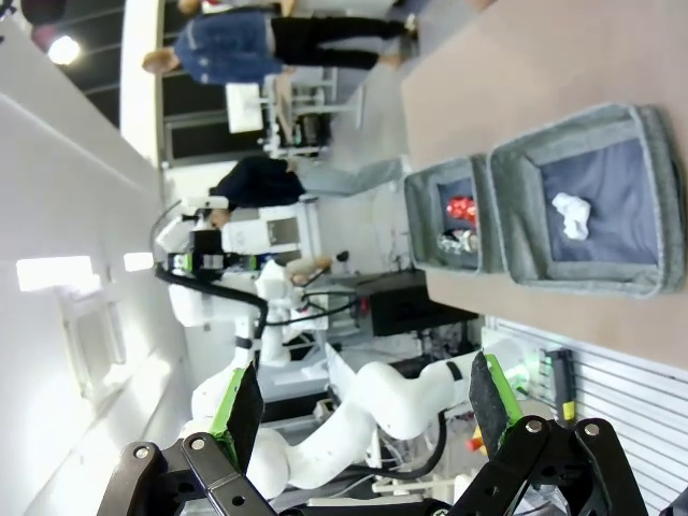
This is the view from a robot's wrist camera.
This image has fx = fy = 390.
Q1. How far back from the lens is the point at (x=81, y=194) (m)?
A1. ~2.82 m

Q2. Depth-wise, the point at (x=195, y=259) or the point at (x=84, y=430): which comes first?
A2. the point at (x=195, y=259)

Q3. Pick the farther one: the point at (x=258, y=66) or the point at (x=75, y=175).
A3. the point at (x=75, y=175)

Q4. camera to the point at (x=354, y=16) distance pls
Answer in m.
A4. ~2.37 m

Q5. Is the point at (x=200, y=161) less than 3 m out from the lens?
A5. nope

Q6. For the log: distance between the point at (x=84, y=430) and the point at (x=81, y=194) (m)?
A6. ~1.92 m

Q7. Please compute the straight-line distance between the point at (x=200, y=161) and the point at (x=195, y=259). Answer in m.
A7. ~5.86 m

